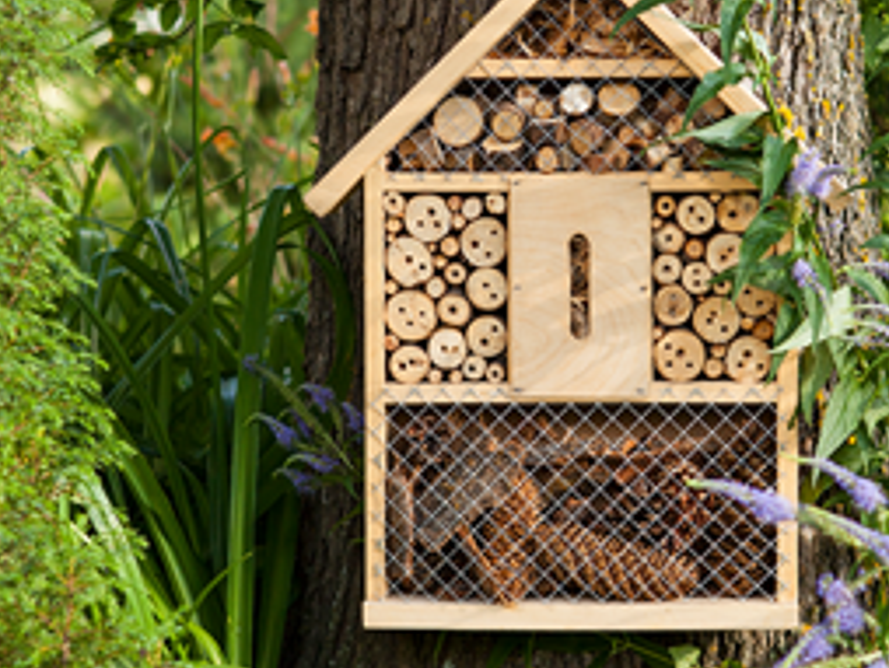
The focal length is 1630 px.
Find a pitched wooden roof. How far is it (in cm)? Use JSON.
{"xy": [495, 36], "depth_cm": 96.8}
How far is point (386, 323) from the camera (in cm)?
98.5
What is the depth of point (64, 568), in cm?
90.8
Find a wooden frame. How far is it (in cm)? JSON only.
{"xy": [509, 389], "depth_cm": 97.8}
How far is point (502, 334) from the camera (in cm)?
98.4
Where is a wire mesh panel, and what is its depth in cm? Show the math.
Location: (575, 501)
Endpoints: (386, 501), (775, 484)
Apparent span = sqrt((775 - 386)^2 + (501 - 484)^2) = 389 px
True span ≈ 23.8 cm
Distance from the camera = focal length * true span / apparent span = 1630 * 23.8 / 389 = 99.7 cm
